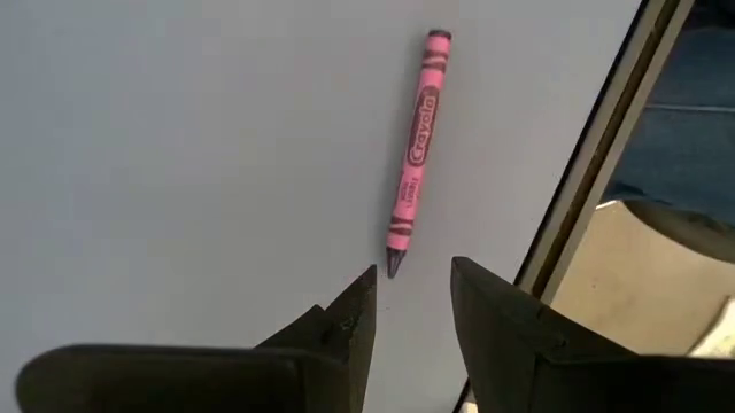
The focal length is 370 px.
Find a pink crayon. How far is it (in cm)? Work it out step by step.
Location: (416, 145)
Edge pixels: (391, 277), (440, 30)
Size in the image = √((440 - 391)² + (277 - 30)²) = 252 px
True size ≈ 9.4 cm
Depth = focal length × true size / size in the image = 370 × 9.4 / 252 = 13.8 cm
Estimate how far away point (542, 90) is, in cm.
15.1
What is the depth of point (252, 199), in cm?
13.8
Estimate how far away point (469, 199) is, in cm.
15.4
